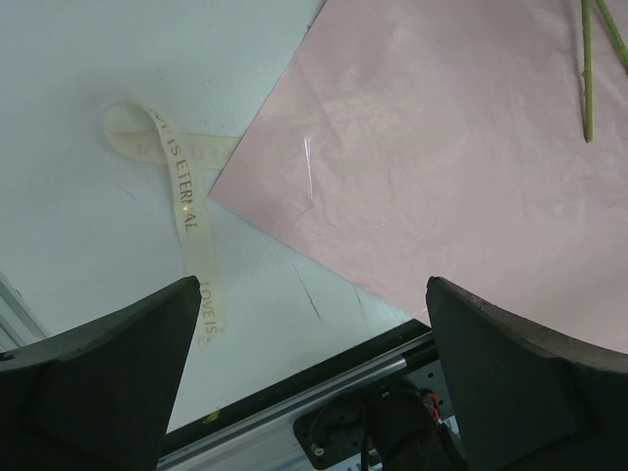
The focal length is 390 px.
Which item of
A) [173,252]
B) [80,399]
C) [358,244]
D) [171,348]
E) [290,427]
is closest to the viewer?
[80,399]

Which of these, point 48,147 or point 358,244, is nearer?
point 48,147

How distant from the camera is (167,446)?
378mm

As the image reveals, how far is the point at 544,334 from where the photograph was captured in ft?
0.29

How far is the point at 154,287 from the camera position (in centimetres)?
31.8

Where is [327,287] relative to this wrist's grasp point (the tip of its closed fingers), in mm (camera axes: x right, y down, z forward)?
(11, 24, 197)

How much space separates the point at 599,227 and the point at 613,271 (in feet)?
0.19

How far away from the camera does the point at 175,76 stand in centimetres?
27.1

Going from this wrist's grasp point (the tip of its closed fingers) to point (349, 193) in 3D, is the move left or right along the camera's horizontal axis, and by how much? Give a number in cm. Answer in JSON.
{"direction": "right", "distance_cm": 2.9}

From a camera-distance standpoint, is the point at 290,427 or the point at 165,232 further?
the point at 290,427

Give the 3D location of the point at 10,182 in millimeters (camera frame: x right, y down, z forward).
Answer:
(-221, -43, 274)

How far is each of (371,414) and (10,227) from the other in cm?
35.1

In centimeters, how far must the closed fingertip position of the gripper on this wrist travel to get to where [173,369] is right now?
5.7

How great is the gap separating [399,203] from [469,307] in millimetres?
232

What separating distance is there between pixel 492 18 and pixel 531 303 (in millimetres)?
270

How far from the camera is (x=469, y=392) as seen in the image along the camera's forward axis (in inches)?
4.23

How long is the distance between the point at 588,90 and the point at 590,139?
1.71 inches

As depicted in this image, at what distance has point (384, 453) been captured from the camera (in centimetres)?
33.9

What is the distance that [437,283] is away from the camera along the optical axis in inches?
5.39

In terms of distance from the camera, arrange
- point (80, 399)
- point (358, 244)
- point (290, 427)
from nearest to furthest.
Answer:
1. point (80, 399)
2. point (358, 244)
3. point (290, 427)

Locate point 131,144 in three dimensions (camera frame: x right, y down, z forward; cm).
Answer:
(-13.4, -7.0, 27.7)

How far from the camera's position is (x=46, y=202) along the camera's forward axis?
282mm

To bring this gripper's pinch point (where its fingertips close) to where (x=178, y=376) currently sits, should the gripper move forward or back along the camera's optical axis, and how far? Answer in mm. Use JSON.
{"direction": "back", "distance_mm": 23}

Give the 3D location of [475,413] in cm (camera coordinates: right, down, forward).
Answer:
(4.3, 4.6, 10.3)

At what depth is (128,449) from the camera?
9.3 cm

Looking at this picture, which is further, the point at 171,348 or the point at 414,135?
the point at 414,135

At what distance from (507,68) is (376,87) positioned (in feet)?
0.37
